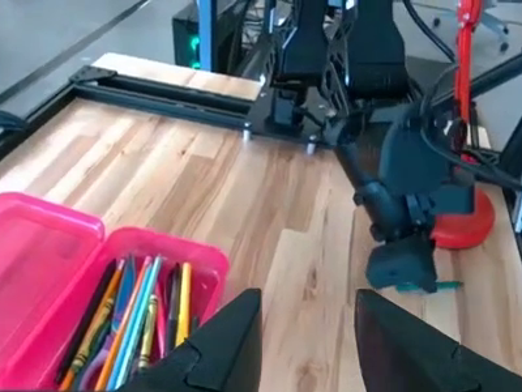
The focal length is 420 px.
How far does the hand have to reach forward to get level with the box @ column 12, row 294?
29.9 cm
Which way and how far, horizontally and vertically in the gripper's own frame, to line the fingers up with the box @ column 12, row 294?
28.9 cm to the left, 15.1 cm down
